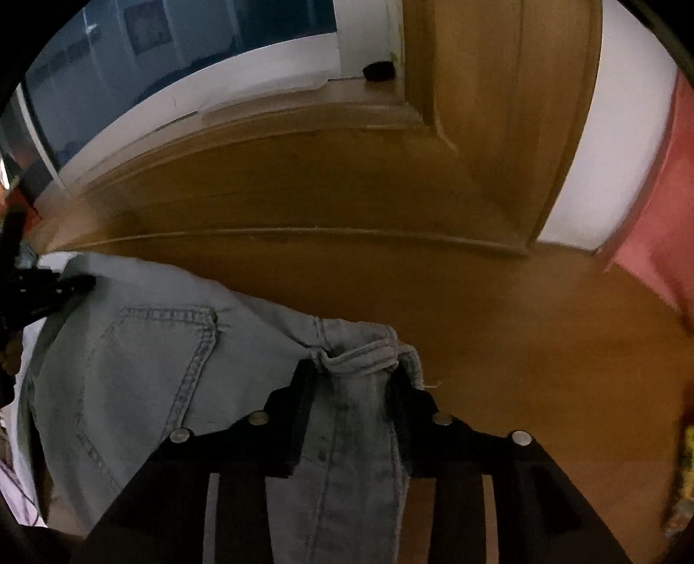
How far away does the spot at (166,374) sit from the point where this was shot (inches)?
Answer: 5 inches
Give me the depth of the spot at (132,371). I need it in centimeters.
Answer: 14 centimeters
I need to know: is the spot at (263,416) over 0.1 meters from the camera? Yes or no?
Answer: no
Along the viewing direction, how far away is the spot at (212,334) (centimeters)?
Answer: 14 centimeters
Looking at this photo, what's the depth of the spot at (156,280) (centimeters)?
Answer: 17 centimeters
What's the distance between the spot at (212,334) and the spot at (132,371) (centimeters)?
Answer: 8 centimeters
